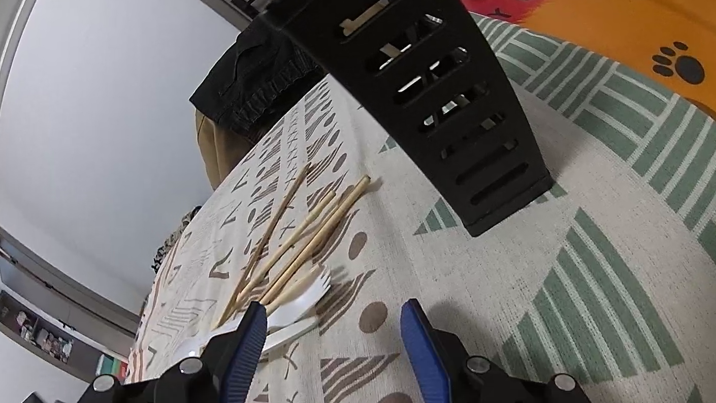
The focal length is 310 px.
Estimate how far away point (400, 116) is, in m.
0.09
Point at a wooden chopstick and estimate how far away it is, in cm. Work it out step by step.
Pixel: (301, 176)
Endpoints: (218, 326), (307, 163)
Size in pixels = √((307 − 218)² + (326 − 163)²) = 186 px
Actual size ≈ 17.2 cm
Distance from the camera = focal length × actual size / size in pixels = 310 × 17.2 / 186 = 28.7 cm
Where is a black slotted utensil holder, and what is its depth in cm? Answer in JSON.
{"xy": [445, 98], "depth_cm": 8.8}
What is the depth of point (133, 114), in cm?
150.4
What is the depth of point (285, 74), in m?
0.51
